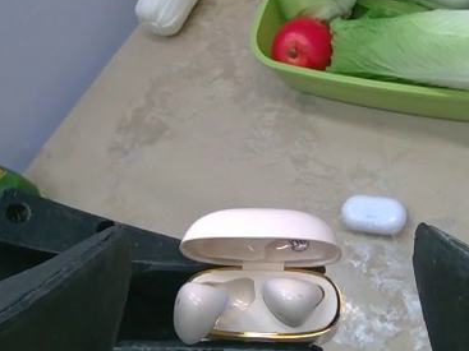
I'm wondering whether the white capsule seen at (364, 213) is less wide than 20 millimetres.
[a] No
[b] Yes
[a]
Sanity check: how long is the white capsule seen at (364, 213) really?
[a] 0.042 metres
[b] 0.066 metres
[b]
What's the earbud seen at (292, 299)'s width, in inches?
0.7 inches.
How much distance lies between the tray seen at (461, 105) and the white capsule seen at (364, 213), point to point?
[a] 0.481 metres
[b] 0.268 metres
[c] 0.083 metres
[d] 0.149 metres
[d]
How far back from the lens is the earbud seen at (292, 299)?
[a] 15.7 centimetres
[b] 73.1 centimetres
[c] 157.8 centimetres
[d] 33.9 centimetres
[a]
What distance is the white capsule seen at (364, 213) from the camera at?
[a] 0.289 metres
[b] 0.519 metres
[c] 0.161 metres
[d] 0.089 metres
[b]
